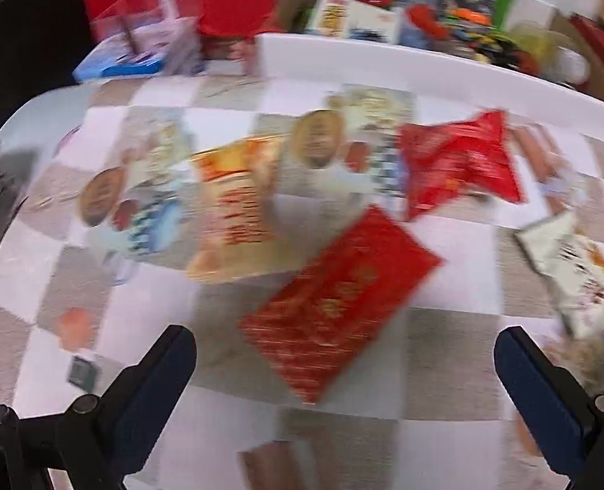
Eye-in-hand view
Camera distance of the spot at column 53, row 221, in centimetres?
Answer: I'd estimate 23.1 centimetres.
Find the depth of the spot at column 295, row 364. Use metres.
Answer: About 0.177 metres.
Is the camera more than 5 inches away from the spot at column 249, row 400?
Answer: Yep
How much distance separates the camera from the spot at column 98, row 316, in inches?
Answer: Estimated at 7.9 inches.
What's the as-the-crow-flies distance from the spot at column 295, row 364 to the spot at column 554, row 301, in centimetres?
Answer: Around 17.5 centimetres.
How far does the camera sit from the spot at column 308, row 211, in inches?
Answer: 9.1 inches from the camera.
